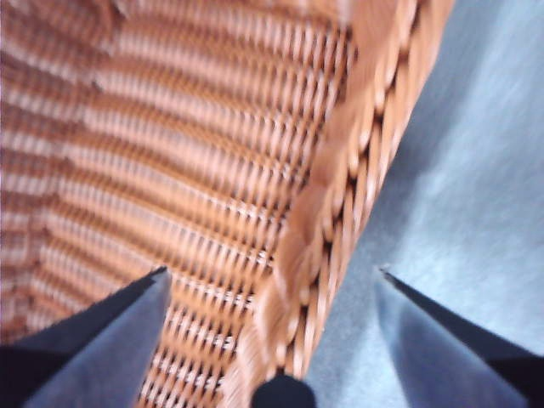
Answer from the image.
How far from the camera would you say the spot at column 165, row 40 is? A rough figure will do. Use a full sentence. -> The depth at the spot at column 165, row 40 is 202 mm.
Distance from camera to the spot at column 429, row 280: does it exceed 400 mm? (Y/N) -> N
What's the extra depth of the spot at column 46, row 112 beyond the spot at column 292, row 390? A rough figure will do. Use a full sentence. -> Subtracting the depth of the spot at column 292, row 390 from that of the spot at column 46, row 112 gives 135 mm.
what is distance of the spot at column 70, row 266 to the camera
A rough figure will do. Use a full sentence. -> The spot at column 70, row 266 appears at a camera distance of 223 mm.
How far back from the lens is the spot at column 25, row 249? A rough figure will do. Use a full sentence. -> The image puts the spot at column 25, row 249 at a depth of 225 mm.
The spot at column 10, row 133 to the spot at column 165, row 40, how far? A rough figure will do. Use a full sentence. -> Measured in 3D, the distance from the spot at column 10, row 133 to the spot at column 165, row 40 is 91 mm.
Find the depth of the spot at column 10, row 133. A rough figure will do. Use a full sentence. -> The z-distance from the camera to the spot at column 10, row 133 is 193 mm.
